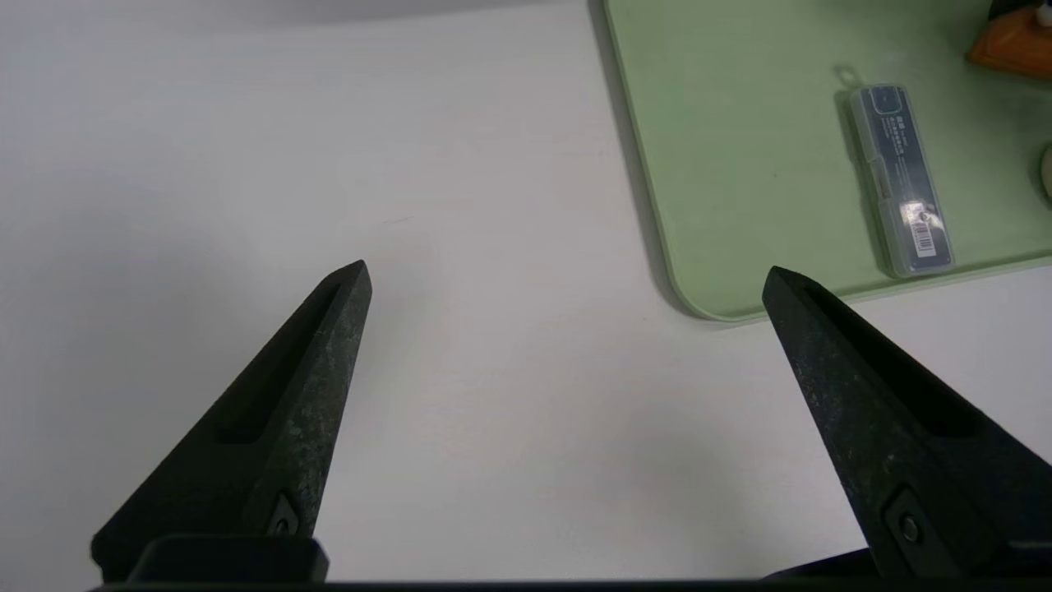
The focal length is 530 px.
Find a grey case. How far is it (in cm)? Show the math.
Location: (902, 181)
Edges: (874, 84), (926, 275)
Size in pixels = sqrt((926 - 874)^2 + (275 - 84)^2) = 198 px
True size ≈ 12.6 cm
Distance from the camera = focal length * true size / size in pixels = 530 * 12.6 / 198 = 33.7 cm
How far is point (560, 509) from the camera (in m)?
0.288
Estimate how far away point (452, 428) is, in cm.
28.9
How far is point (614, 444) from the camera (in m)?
0.297
